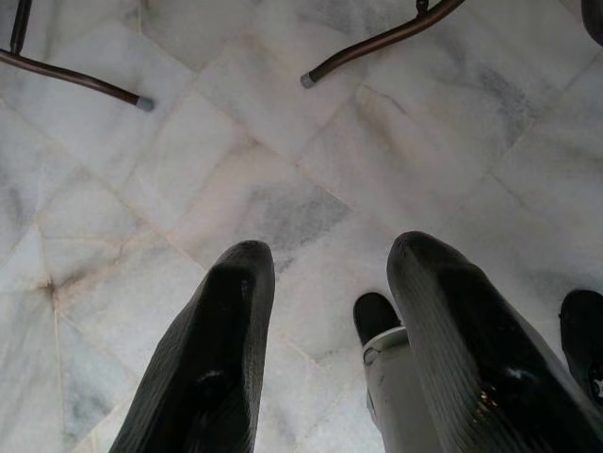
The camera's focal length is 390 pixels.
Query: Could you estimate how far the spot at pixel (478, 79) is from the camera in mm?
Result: The distance between the lens and the spot at pixel (478, 79) is 704 millimetres.
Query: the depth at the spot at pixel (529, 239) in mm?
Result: Looking through the camera, the spot at pixel (529, 239) is about 647 millimetres away.
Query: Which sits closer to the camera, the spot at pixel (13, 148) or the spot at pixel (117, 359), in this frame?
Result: Comparing the spot at pixel (13, 148) and the spot at pixel (117, 359), the smaller distance from the camera belongs to the spot at pixel (117, 359).
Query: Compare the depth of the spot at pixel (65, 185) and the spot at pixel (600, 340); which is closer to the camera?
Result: Between the spot at pixel (65, 185) and the spot at pixel (600, 340), the one that comes first in depth is the spot at pixel (600, 340).
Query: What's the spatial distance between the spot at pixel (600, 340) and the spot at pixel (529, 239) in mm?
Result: As the crow flies, the spot at pixel (600, 340) to the spot at pixel (529, 239) is 179 millimetres.
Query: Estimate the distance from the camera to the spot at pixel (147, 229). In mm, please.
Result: From the viewpoint of this photo, the spot at pixel (147, 229) is 748 millimetres away.
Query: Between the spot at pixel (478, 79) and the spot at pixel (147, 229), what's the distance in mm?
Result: In the real scene, the spot at pixel (478, 79) and the spot at pixel (147, 229) are separated by 694 millimetres, point to point.
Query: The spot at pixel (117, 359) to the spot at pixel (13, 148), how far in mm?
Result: distance from the spot at pixel (117, 359) to the spot at pixel (13, 148) is roughly 526 millimetres
